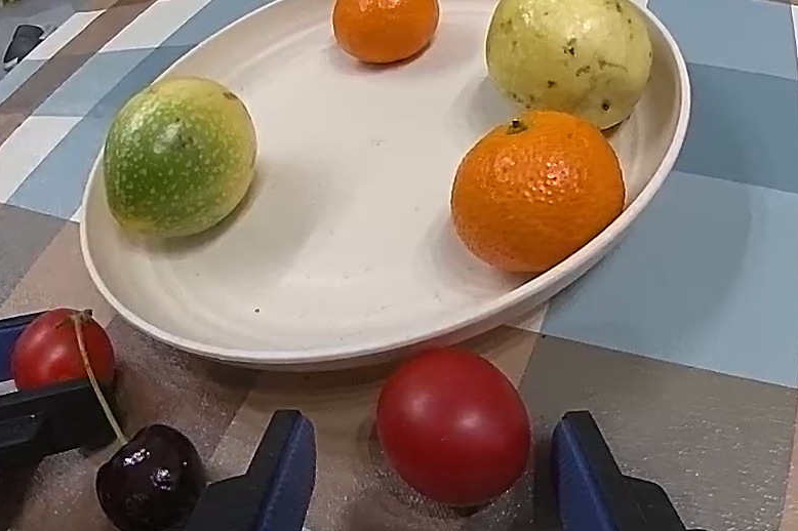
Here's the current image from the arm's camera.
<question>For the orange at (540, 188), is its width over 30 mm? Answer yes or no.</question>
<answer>yes</answer>
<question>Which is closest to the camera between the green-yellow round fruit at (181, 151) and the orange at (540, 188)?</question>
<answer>the orange</answer>
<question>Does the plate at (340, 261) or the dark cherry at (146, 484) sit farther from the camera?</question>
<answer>the plate</answer>
